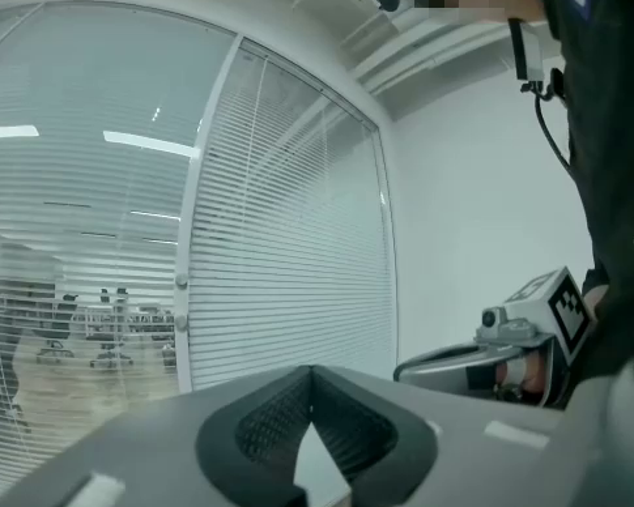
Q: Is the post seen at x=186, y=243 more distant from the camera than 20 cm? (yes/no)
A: Yes.
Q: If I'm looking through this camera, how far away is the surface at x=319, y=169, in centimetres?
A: ~79.6 cm.
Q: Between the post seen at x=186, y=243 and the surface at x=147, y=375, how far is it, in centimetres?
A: ~30.6 cm.
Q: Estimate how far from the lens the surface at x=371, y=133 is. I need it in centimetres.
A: ~115.9 cm.
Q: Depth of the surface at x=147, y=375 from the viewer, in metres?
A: ~0.288 m.
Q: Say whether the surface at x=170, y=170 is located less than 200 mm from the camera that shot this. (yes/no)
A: No.
